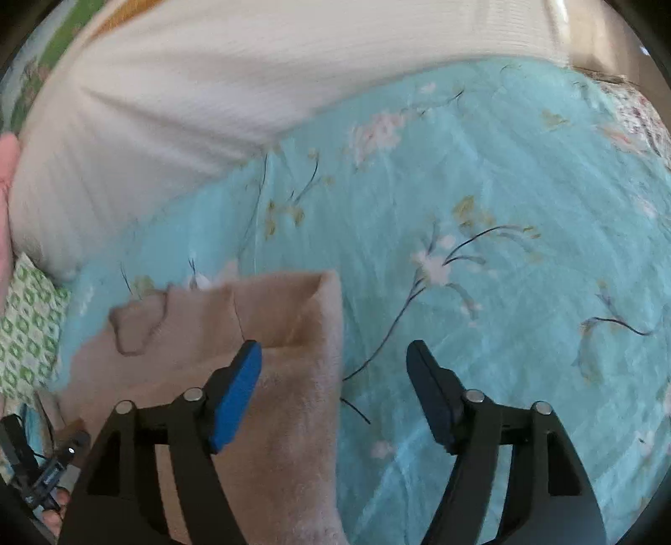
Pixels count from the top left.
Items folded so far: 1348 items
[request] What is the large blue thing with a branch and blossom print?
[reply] It looks like a bedspread or bed sheet.
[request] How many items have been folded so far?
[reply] 1348 items
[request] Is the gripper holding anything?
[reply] No, its jaws are open and nothing is gripped between them.
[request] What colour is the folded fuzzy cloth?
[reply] It is a pinkish beige.
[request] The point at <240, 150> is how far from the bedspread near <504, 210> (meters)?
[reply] 0.318 m
